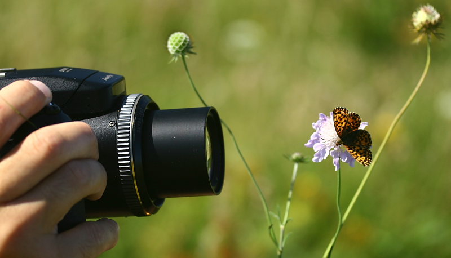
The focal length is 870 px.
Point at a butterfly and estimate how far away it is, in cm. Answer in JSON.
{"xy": [353, 135], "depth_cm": 48.2}
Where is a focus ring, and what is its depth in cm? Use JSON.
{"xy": [128, 155], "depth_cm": 53.4}
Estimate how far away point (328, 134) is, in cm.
48.6
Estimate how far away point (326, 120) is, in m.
0.49
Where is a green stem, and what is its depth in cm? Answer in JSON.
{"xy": [241, 156], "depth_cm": 51.7}
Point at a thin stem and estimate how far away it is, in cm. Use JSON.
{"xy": [391, 131], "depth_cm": 50.4}
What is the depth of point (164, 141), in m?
0.54
